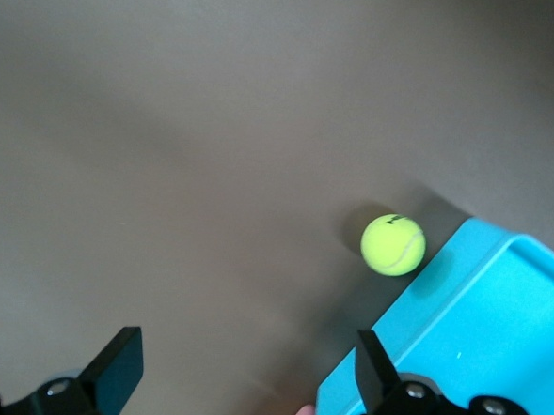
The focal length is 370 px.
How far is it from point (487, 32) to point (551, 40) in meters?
0.065

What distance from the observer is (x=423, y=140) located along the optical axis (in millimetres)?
402

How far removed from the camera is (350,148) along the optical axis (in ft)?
1.345

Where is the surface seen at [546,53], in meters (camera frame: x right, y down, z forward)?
(0.278, -0.158, 0.371)

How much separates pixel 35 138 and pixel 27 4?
146 mm

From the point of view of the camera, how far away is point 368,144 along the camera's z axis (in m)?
0.407

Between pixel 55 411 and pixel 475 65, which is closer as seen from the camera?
pixel 55 411

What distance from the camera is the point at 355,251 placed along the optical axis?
1.449ft

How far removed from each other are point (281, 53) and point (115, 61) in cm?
18.6

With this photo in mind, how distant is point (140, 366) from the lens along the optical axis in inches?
5.97

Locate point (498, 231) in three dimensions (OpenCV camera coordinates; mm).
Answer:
(208, 23, 341)

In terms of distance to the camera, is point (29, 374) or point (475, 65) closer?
point (475, 65)

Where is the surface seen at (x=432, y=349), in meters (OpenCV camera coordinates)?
(0.203, 0.187, 0.475)

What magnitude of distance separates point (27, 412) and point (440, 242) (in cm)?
42.4

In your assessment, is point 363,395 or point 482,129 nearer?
point 363,395

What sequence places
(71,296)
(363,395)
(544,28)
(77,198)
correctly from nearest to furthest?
(363,395), (544,28), (77,198), (71,296)

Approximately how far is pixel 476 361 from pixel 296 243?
0.287 m

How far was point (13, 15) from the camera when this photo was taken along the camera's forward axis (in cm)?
39.6

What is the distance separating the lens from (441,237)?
430 millimetres

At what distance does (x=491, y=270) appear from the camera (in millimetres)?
440

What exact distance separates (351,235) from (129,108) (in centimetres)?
29.8

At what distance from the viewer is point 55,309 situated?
0.491 m

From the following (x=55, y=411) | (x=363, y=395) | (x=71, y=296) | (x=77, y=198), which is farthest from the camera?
(x=71, y=296)
